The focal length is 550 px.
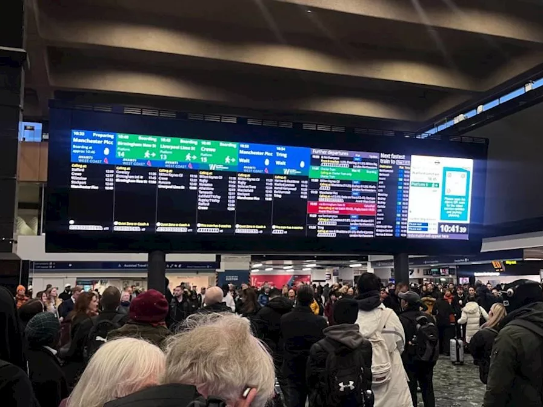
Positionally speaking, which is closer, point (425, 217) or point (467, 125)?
point (425, 217)

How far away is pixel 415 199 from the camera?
8.86m

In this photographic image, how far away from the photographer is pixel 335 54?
11418mm

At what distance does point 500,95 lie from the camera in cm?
1310

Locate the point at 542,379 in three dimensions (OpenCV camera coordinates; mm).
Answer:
(1645, 1069, 3223)

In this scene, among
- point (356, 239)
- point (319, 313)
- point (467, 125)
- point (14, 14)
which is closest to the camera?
point (14, 14)

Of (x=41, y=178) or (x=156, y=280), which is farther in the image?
(x=41, y=178)

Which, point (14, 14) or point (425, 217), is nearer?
point (14, 14)

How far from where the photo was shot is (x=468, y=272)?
2681 centimetres

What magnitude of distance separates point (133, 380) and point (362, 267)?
30.4 metres

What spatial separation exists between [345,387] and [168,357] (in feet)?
8.36

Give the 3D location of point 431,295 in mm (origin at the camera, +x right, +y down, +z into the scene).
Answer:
(3953, 2266, 13287)

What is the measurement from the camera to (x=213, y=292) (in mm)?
5617

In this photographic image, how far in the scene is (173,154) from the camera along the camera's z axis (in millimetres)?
7866

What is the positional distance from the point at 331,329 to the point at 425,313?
3.31m

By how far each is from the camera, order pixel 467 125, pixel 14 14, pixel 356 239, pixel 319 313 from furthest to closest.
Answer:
pixel 467 125, pixel 319 313, pixel 356 239, pixel 14 14

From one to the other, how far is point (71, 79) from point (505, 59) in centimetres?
947

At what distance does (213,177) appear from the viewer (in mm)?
7969

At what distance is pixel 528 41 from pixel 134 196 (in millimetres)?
7567

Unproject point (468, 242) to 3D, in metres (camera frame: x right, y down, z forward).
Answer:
(3.34, 0.67, 9.12)

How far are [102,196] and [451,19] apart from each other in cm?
664

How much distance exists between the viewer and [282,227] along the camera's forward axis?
325 inches

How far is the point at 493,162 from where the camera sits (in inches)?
633
